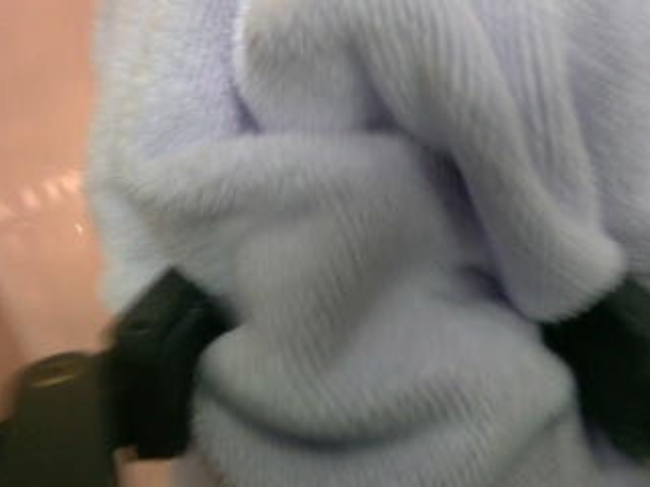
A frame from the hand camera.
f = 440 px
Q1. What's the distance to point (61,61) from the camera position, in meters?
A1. Somewhere near 0.114 m.

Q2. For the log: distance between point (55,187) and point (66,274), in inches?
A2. Looks like 0.9 in.

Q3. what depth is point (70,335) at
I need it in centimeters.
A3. It's roughly 11.9 cm from the lens.

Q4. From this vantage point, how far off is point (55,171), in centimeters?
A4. It's roughly 11.6 cm from the lens.

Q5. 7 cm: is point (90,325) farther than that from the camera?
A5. Yes

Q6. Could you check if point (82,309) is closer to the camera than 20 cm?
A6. Yes

